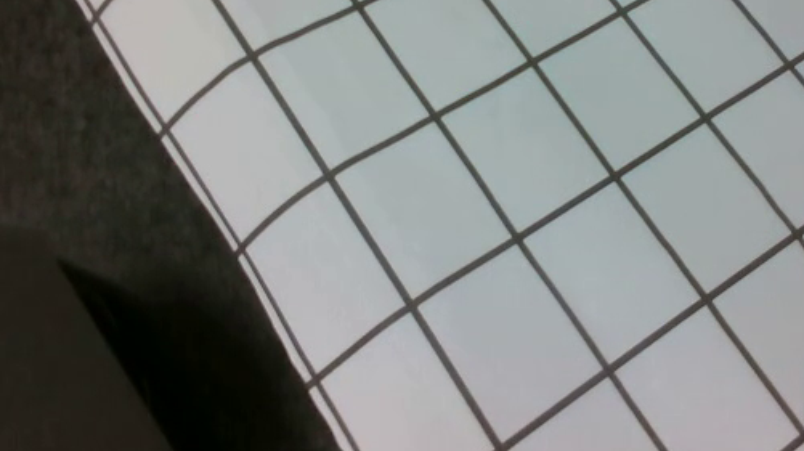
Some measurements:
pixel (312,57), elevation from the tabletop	0.0 cm
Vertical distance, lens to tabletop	29.4 cm
